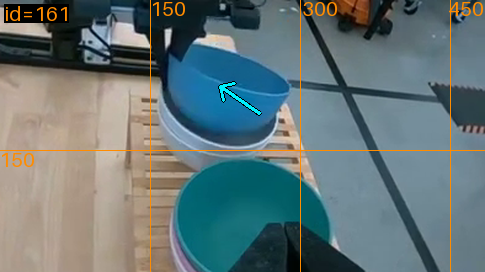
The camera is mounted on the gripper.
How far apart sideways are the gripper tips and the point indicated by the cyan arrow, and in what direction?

3.2 centimetres to the left.

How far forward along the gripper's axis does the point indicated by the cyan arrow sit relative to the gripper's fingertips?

32.6 centimetres.

